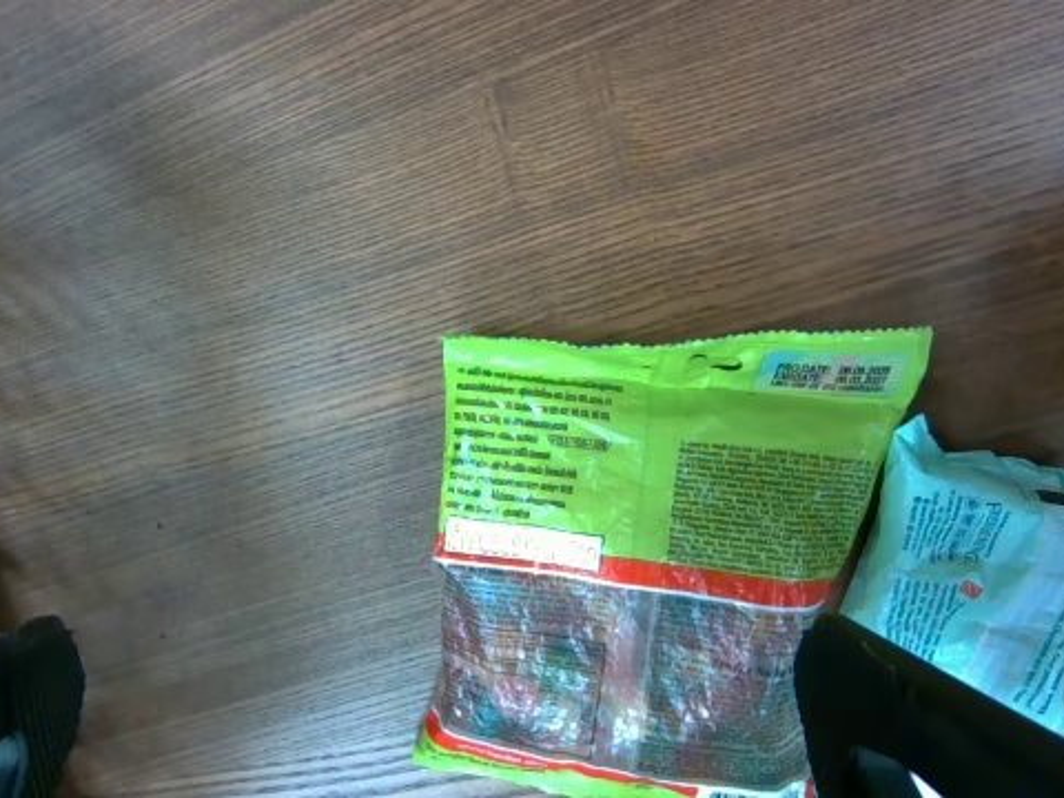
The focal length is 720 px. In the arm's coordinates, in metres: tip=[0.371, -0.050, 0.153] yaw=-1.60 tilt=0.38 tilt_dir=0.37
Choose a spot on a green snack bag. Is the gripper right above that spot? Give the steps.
Green snack bag: at (659, 466)
Spot straight below the gripper: (507, 465)
Offset right in the picture ≈ 0.047 m
Offset up in the picture ≈ 0.001 m
Picture right, in the arm's axes = (cos(yaw), sin(yaw)) = (cos(-1.60), sin(-1.60)) = (-0.029, -1.000)
Picture up, in the arm's axes = (-sin(yaw), cos(yaw)) = (1.000, -0.029)
Move = offset right × picture right + offset up × picture up = 0.047 × (-0.029, -1.000) + 0.001 × (1.000, -0.029) = (0.000, -0.047) m
Target = tip + move = (0.371, -0.050) + (0.000, -0.047) = (0.371, -0.097) m
Length of the move = √(0.000² + (-0.047)²) = 0.047 m
Lined up (within 0.02 m)? 0.047 ≥ 0.02, so no
